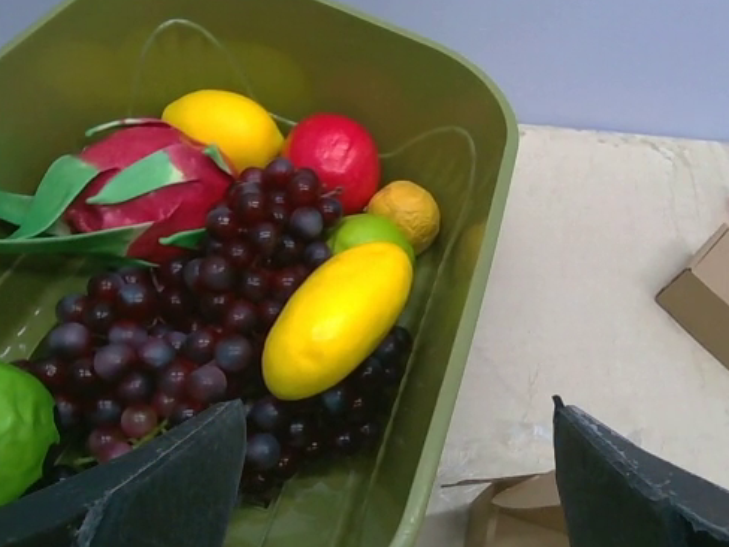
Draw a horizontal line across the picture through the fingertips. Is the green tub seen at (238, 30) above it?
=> yes
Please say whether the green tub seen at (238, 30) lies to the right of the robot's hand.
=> no
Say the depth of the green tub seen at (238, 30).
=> about 41 cm
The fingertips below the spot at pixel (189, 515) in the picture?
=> no
